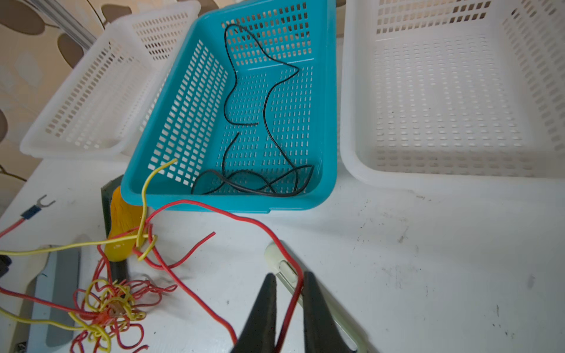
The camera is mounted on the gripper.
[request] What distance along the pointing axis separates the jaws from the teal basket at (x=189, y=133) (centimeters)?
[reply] 26.1
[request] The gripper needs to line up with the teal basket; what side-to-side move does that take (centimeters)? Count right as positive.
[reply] -16.3
